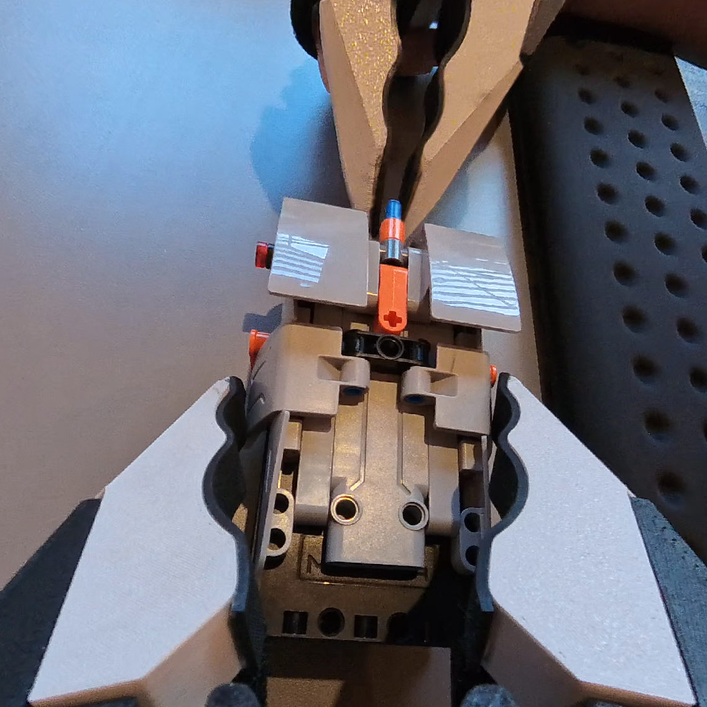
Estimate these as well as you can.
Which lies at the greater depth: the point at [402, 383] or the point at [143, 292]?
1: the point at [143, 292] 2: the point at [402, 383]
1
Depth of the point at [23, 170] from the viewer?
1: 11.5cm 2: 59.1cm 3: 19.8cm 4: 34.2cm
3
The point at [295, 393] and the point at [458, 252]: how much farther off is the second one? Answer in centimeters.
2.7cm
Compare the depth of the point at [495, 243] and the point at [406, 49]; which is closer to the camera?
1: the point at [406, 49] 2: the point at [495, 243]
2
